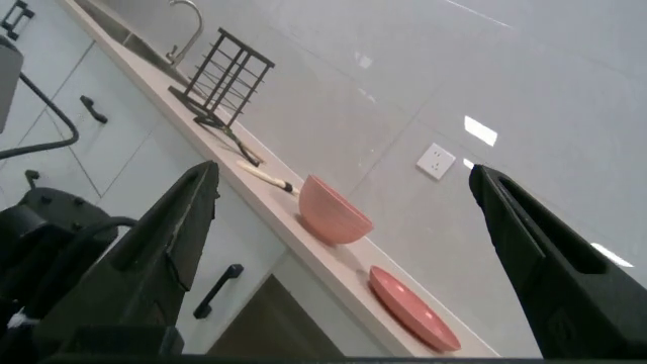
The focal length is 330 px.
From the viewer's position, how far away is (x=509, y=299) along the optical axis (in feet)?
2.685

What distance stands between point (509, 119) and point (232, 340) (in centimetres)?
87.1

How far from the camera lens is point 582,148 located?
82.6 cm

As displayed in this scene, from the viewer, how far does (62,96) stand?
832 mm

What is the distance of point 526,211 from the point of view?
9.7 cm

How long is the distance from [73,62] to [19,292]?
884 mm

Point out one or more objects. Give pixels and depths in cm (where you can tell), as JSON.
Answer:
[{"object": "bowl", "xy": [334, 211], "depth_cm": 50.8}, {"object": "plate", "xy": [410, 309]}, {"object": "knife", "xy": [265, 177]}]

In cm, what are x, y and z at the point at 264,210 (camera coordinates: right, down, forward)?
(-8.5, 4.4, 47.7)

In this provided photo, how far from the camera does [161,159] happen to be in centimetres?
61.1

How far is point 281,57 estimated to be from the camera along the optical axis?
1.320m

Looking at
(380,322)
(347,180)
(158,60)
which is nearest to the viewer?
(380,322)

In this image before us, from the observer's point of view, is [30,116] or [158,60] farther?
[158,60]

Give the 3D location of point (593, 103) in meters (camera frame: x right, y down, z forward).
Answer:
(0.685, -0.194, 0.840)

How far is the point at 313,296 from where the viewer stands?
1.409 ft

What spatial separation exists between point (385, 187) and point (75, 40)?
3.068 ft

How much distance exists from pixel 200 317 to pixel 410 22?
3.512 ft

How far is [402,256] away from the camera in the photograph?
3.111ft

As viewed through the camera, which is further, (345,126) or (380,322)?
(345,126)
